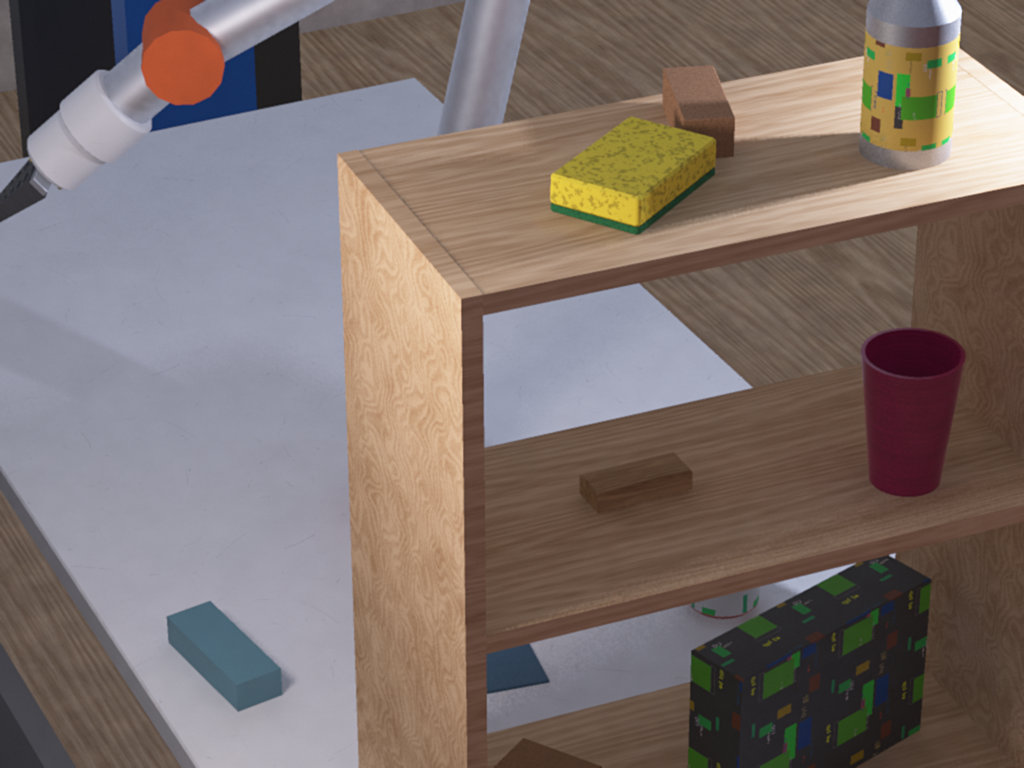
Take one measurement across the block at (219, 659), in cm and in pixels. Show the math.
Actual size: about 5.2 cm
Edge pixels: (203, 677), (244, 634)
Apparent size = sqrt((244 - 203)^2 + (677 - 634)^2) = 59 px
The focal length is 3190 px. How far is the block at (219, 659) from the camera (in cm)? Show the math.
Depth = focal length * actual size / apparent size = 3190 * 5.2 / 59 = 281.2 cm
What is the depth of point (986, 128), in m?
2.38
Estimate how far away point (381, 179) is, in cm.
231.4
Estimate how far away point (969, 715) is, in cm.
268.9
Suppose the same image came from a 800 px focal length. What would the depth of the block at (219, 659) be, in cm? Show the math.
Depth = focal length * actual size / apparent size = 800 * 5.2 / 59 = 70.5 cm
